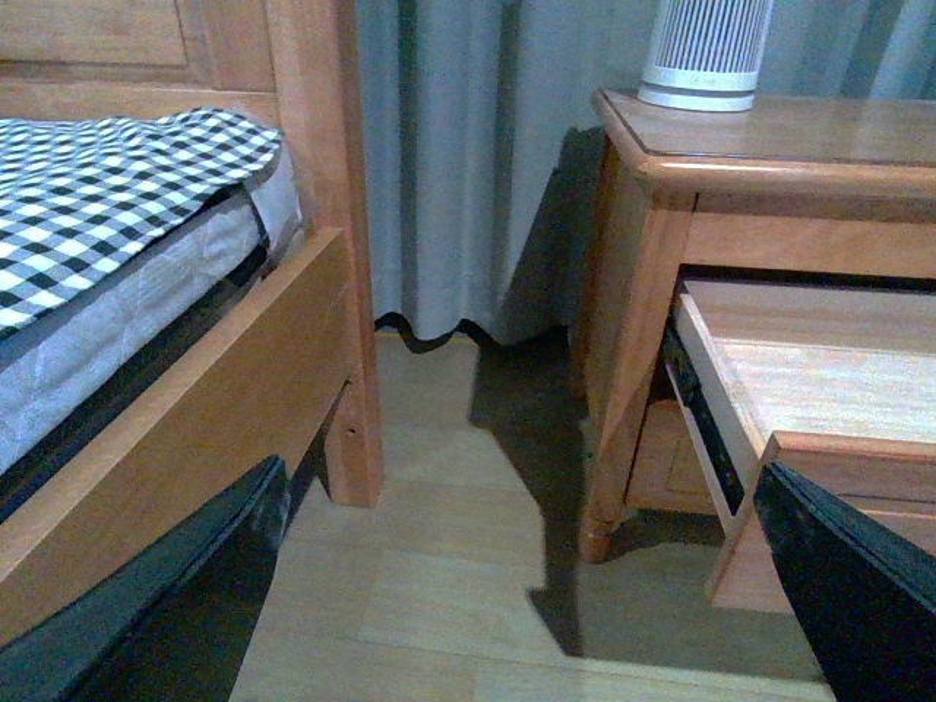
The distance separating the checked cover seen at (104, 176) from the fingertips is 36.5 cm.
